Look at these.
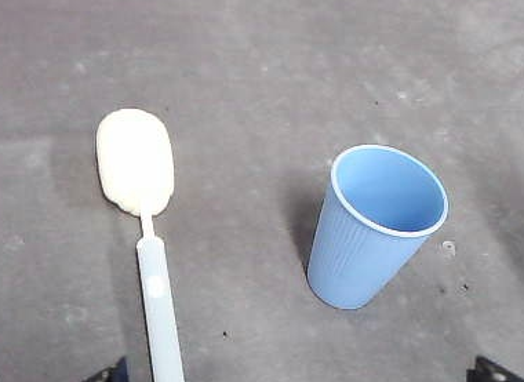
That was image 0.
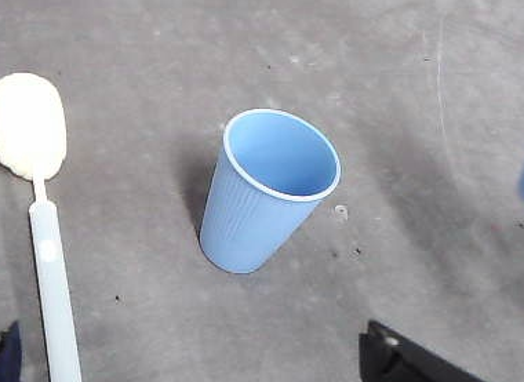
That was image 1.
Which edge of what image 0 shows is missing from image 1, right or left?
Left
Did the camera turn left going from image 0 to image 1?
No
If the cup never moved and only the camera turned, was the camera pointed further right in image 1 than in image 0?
Yes
